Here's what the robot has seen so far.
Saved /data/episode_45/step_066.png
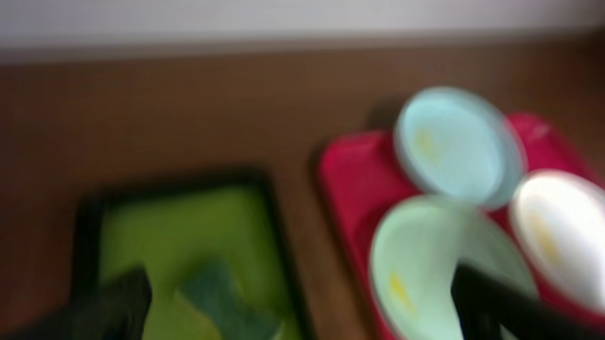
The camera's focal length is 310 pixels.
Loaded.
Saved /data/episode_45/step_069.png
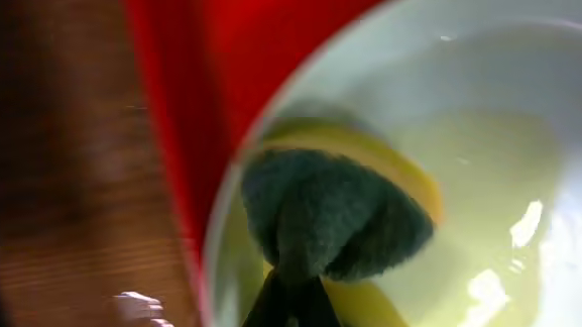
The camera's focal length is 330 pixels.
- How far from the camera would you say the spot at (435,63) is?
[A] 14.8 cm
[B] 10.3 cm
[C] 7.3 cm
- B
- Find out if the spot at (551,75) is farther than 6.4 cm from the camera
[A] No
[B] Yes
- B
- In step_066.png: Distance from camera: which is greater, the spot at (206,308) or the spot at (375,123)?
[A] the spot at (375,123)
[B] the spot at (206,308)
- A
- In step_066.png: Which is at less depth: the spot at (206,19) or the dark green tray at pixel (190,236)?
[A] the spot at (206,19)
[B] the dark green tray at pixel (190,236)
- B
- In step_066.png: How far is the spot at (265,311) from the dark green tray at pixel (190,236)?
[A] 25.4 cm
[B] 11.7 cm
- B
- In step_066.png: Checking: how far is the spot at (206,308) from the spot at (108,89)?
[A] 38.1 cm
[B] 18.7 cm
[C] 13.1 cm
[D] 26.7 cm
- A
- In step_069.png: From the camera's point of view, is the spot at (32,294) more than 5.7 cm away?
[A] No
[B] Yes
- B
